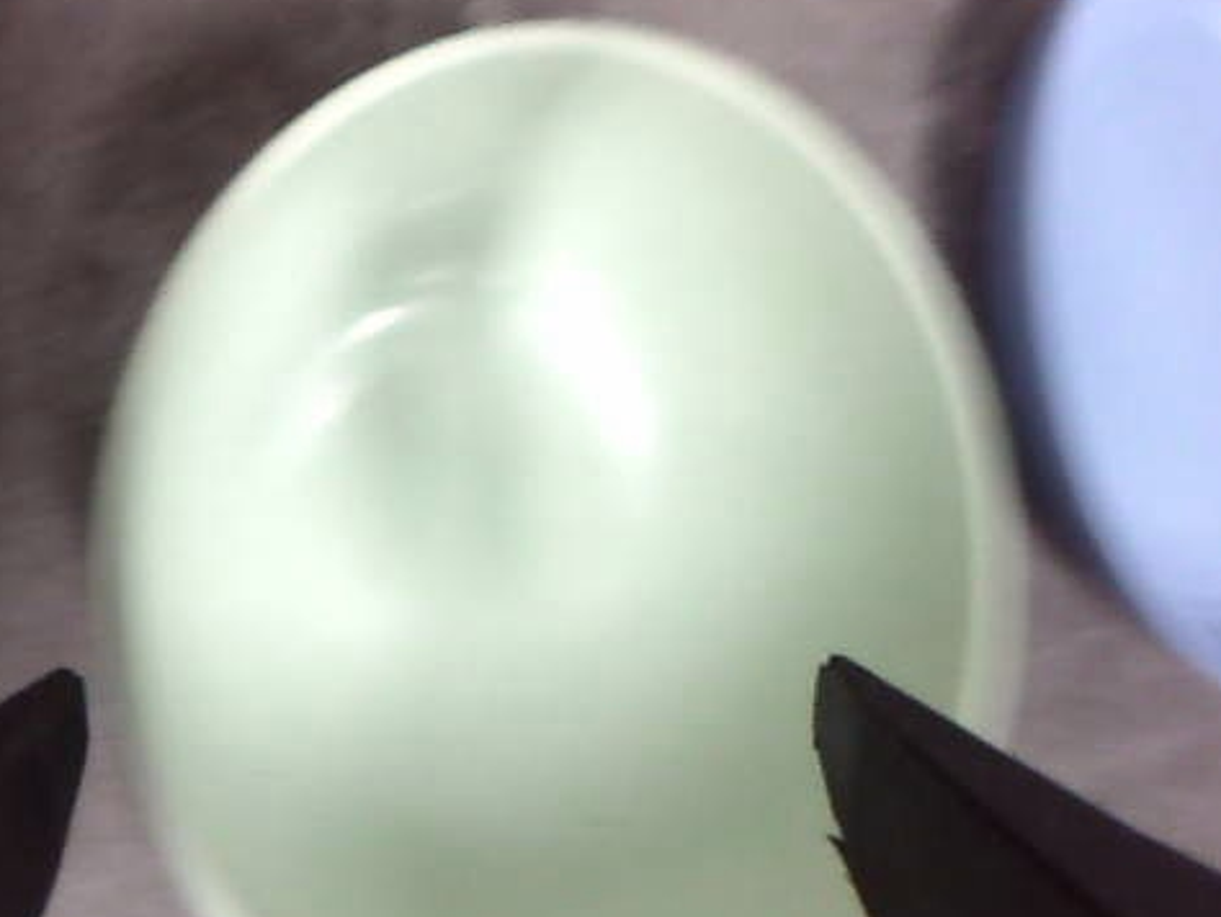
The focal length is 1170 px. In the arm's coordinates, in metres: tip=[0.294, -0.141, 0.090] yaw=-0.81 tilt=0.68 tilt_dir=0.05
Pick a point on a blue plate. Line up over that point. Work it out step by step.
Blue plate: pixel (1132, 158)
Spot straight below the gripper: (262, 659)
Gap right in the image: about 0.212 m
Gap up in the image: about 0.113 m
Image right, in the arm's axes = (cos(yaw), sin(yaw)) = (cos(-0.81), sin(-0.81)) = (0.689, -0.724)
Image up, in the arm's axes = (-sin(yaw), cos(yaw)) = (0.724, 0.689)
Move = gap right * image right + gap up * image up = 0.212 * (0.689, -0.724) + 0.113 * (0.724, 0.689) = (0.228, -0.076) m
Goal = tip + move = (0.294, -0.141) + (0.228, -0.076) = (0.522, -0.217) m
Length of the move = sqrt(0.228^2 + (-0.076)^2) = 0.240 m
Lined up already (within 0.02 m)? 0.240 >= 0.02, so no
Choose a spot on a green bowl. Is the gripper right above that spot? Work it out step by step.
Green bowl: pixel (557, 408)
Spot straight below the gripper: (262, 659)
Gap right in the image: about 0.053 m
Gap up in the image: about 0.043 m
Image right, in the arm's axes = (cos(yaw), sin(yaw)) = (cos(-0.81), sin(-0.81)) = (0.689, -0.724)
Image up, in the arm's axes = (-sin(yaw), cos(yaw)) = (0.724, 0.689)
Move = gap right * image right + gap up * image up = 0.053 * (0.689, -0.724) + 0.043 * (0.724, 0.689) = (0.068, -0.009) m
Goal = tip + move = (0.294, -0.141) + (0.068, -0.009) = (0.362, -0.150) m
Length of the move = sqrt(0.068^2 + (-0.009)^2) = 0.069 m
Lined up (within 0.02 m)? 0.069 >= 0.02, so no
